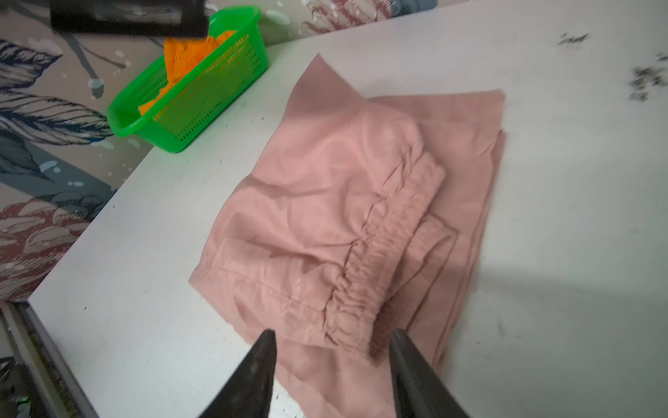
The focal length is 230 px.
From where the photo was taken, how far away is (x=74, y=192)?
0.529m

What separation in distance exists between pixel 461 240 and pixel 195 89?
1.700ft

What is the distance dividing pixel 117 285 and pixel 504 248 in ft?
1.706

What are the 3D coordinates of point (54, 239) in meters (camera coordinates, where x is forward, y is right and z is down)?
(0.514, -0.611, 0.070)

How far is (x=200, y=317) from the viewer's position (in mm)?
281

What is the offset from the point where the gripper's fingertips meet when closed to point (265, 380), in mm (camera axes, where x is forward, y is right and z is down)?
(-14, -22, 6)

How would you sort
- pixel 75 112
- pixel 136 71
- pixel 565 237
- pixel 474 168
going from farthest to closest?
pixel 136 71
pixel 75 112
pixel 474 168
pixel 565 237

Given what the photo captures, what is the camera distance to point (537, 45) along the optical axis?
0.978 feet

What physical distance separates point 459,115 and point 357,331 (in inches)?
9.88

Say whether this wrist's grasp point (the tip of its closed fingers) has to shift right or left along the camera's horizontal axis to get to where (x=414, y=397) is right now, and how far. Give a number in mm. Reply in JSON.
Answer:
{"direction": "right", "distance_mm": 24}

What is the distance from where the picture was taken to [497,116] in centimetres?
25.6

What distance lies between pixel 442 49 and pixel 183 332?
1.681ft

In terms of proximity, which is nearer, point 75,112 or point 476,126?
point 476,126

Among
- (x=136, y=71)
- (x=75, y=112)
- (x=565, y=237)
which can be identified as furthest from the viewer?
(x=136, y=71)

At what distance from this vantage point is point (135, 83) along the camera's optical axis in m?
0.572

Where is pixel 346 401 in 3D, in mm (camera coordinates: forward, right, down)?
(176, 10, 139)

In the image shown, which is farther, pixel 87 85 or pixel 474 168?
pixel 87 85

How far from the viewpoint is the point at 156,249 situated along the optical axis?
0.376m

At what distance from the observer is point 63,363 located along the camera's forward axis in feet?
1.072

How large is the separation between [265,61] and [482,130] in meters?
0.492

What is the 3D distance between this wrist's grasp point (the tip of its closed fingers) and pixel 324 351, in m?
0.125

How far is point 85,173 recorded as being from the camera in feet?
1.767

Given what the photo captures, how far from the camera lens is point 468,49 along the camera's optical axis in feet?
1.123

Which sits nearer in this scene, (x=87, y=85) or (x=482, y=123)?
(x=482, y=123)

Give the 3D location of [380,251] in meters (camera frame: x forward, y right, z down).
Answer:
(0.202, 0.041, 0.037)

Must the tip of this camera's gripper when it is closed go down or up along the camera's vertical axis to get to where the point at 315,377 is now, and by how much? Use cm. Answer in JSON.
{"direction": "down", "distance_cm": 8.0}

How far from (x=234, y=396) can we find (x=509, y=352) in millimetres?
194
